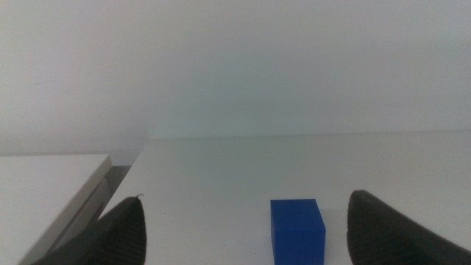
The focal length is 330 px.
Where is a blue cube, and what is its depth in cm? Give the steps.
Location: (298, 227)
Edge pixels: (271, 231), (324, 231)
Size in the image = 324 − 271 = 53 px
Physical size ≈ 5.0 cm
Depth = focal length × physical size ÷ size in the image = 330 × 5.0 ÷ 53 = 31.1 cm
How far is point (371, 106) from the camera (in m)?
0.611
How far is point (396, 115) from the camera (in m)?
0.616
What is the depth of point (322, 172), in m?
0.514
